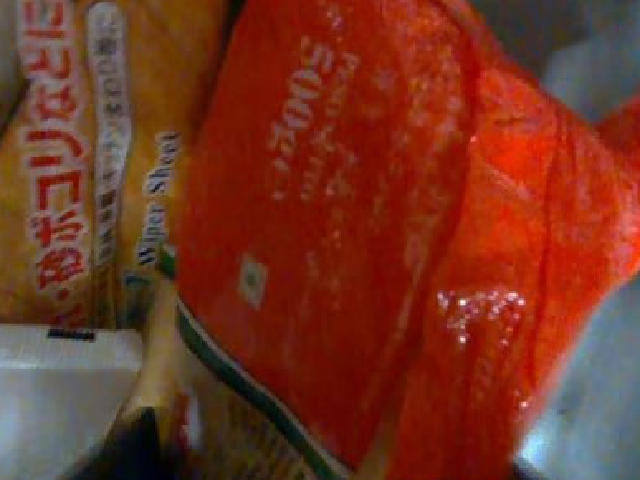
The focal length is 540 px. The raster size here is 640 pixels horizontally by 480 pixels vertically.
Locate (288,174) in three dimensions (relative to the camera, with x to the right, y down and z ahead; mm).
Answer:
(-4, -9, 74)

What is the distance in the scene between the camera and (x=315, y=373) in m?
0.070

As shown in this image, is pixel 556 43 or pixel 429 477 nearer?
pixel 429 477

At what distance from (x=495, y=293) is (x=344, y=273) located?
0.018 meters

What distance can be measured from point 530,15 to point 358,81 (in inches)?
3.63

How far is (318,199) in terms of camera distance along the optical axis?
7.2cm

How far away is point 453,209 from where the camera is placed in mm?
63

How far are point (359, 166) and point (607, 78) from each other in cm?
11.1

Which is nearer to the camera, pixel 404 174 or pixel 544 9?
pixel 404 174

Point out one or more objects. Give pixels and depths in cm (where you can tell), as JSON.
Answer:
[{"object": "red-orange crinkled plastic bag", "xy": [349, 229], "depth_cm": 6.9}, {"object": "yellow bag", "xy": [103, 161]}]

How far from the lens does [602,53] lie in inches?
5.65

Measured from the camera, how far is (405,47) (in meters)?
0.067

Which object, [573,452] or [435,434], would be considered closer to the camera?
[435,434]

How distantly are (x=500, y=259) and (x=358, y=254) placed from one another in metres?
0.017

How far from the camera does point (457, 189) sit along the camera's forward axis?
0.063m

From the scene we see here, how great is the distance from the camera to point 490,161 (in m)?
0.065

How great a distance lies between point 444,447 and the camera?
0.063 meters

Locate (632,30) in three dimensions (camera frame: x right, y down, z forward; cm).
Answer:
(8.2, -5.5, 14.3)
